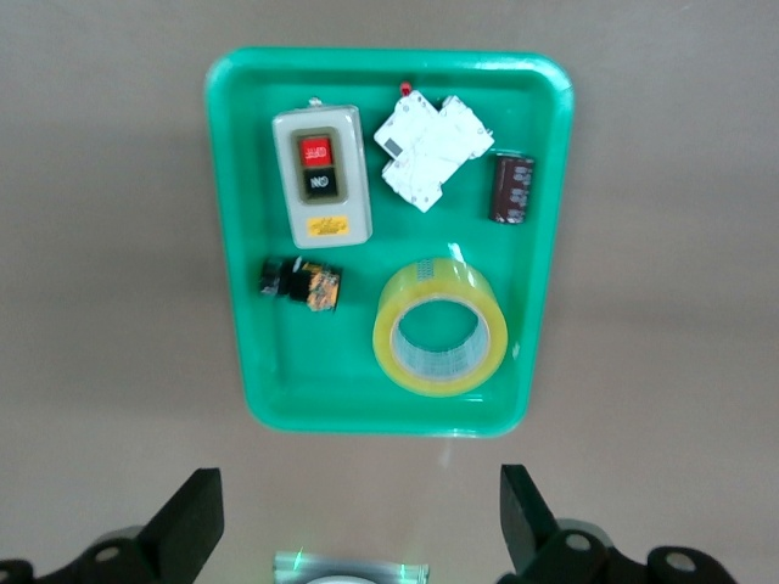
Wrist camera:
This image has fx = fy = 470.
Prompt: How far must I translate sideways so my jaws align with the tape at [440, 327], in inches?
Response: right by 2.1 inches

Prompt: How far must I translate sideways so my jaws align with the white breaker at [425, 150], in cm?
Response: right by 3.3 centimetres

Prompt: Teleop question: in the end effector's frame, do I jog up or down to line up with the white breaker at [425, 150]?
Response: up

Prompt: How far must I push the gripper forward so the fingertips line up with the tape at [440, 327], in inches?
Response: around 10.9 inches

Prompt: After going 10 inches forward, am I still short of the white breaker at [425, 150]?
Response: no

